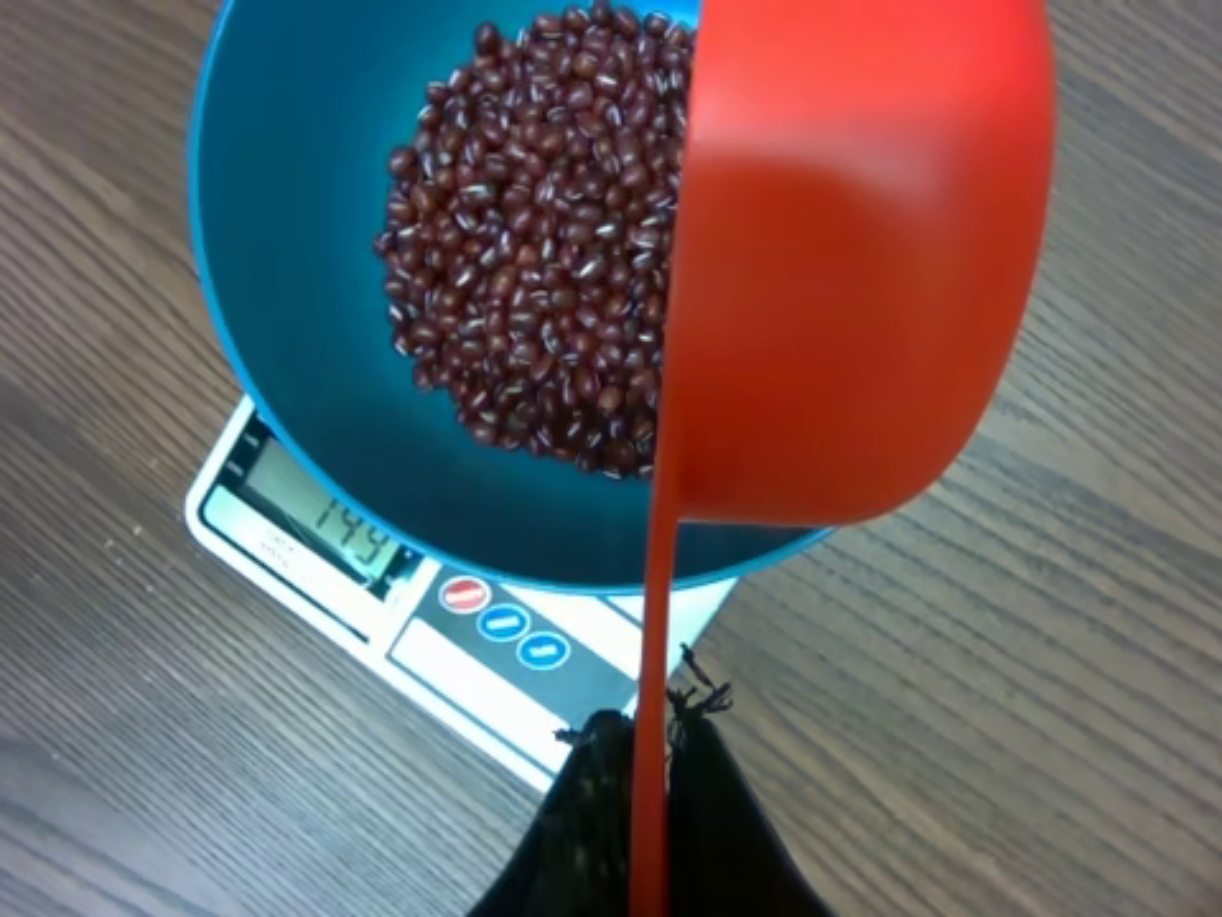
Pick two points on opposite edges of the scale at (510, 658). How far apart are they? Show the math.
True span ≈ 14.5 cm
Opposite edges: (202, 467), (613, 707)
Apparent span = √((613 − 202)² + (707 − 467)²) = 476 px
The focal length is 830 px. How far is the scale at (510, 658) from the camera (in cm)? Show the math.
Distance = focal length × true span / apparent span = 830 × 14.5 / 476 = 25.3 cm
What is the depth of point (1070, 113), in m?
0.254
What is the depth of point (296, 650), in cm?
26.7
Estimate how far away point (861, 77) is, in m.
0.078
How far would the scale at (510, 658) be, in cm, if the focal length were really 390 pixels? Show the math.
Distance = focal length × true span / apparent span = 390 × 14.5 / 476 = 11.9 cm
